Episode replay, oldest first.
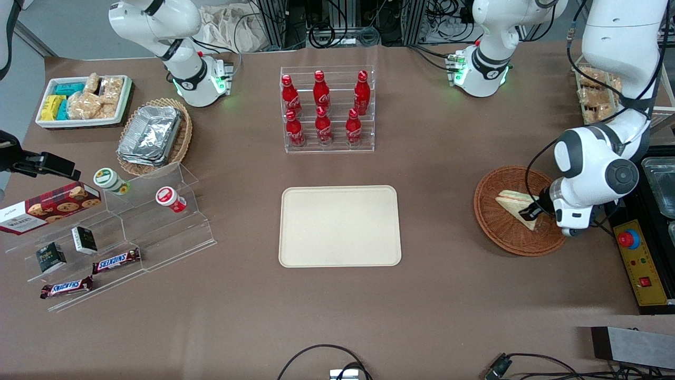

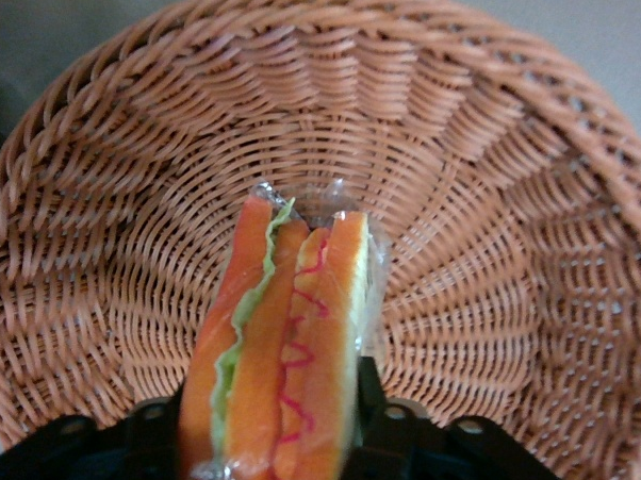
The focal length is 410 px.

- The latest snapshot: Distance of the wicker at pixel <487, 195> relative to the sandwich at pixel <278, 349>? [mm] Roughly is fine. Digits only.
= 118
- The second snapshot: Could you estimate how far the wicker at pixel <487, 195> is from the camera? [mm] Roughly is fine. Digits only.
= 182
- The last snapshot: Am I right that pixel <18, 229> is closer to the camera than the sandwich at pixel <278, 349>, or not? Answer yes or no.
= No
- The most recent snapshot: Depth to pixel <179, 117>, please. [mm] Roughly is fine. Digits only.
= 166
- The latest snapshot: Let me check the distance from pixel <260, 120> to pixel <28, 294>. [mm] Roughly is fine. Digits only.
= 127
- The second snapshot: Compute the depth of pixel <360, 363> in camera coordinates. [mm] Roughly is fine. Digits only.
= 144
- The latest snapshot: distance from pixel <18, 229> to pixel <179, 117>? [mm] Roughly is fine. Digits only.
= 79
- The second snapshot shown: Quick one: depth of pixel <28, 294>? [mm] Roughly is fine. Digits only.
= 179
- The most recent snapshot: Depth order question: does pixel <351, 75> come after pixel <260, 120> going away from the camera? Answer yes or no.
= No
